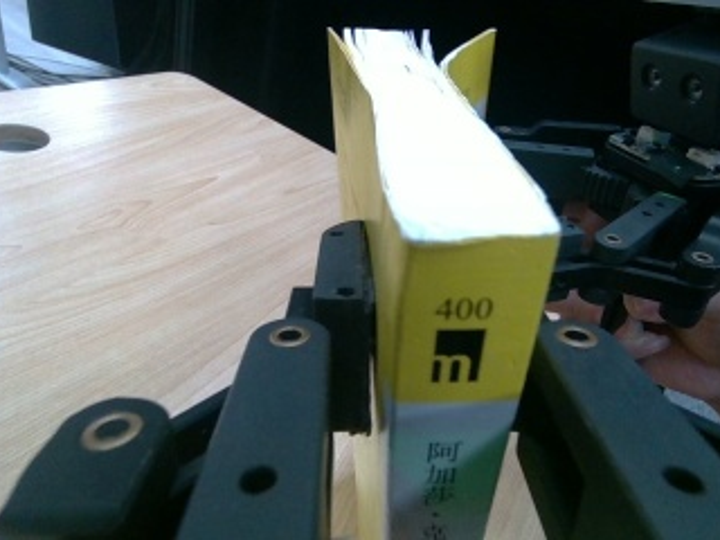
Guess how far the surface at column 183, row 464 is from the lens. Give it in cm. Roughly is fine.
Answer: The camera is 7 cm from the surface at column 183, row 464.
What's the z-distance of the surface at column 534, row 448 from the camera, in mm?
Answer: It's 78 mm away.
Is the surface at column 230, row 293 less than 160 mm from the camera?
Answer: No.
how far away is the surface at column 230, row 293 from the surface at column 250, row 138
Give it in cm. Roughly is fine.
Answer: Close to 25 cm.
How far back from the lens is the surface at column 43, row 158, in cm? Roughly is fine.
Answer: The camera is 40 cm from the surface at column 43, row 158.
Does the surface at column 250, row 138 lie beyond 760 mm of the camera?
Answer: No.
